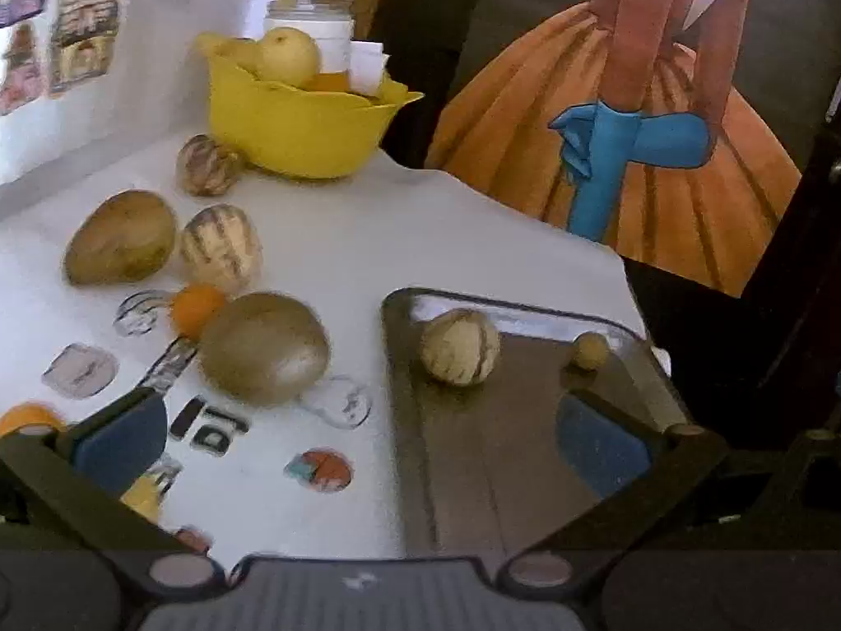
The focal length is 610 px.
Question: A person stands in front of the camera, facing it. Which of their hands, left or right, is farther from the kiwi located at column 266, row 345?
Answer: left

Question: If the kiwi were pushed a little toward the right edge of the frame, would it get farther from the centre?
Answer: no

